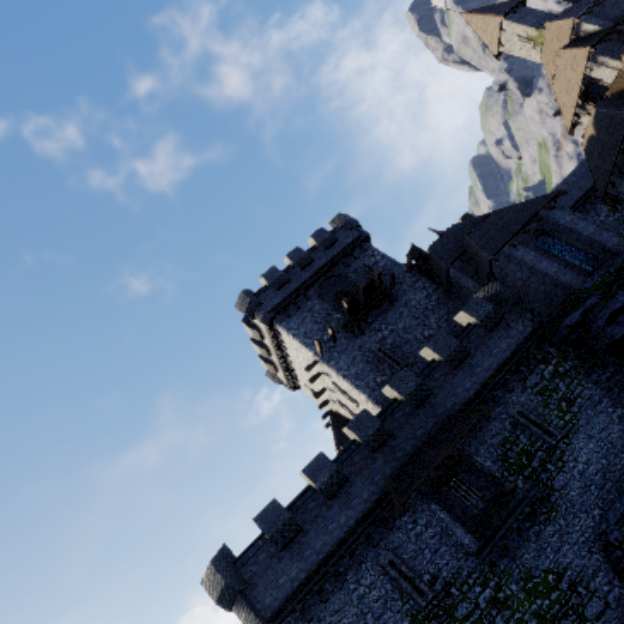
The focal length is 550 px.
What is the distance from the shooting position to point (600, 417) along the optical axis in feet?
84.0

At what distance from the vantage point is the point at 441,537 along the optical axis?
23734 millimetres

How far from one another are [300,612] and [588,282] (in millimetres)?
22076

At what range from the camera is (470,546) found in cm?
2316

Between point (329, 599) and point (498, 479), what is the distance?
29.9 feet

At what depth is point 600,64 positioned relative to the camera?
126ft

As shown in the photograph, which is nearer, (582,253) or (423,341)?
(582,253)

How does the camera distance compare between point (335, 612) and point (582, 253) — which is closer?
point (335, 612)

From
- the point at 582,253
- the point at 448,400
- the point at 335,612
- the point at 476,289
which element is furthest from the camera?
the point at 476,289

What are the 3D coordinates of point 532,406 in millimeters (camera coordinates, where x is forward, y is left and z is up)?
(26499, -10814, -4591)

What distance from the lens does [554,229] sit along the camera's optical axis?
32.4 meters

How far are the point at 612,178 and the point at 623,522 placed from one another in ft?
77.9

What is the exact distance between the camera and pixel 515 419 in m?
26.2

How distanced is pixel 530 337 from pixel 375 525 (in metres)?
12.5

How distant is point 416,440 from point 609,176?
23633mm

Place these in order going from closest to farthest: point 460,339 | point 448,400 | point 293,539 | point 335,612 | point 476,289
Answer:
1. point 335,612
2. point 293,539
3. point 448,400
4. point 460,339
5. point 476,289

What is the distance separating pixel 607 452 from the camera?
80.8 feet

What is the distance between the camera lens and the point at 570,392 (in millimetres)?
26588

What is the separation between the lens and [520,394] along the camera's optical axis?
26970 mm

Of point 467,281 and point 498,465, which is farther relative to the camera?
point 467,281

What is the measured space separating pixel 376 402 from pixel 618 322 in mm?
14283

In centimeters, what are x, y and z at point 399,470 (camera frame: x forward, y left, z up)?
(2531, -409, -736)

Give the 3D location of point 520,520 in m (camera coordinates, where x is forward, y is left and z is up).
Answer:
(23.60, -9.08, -9.03)
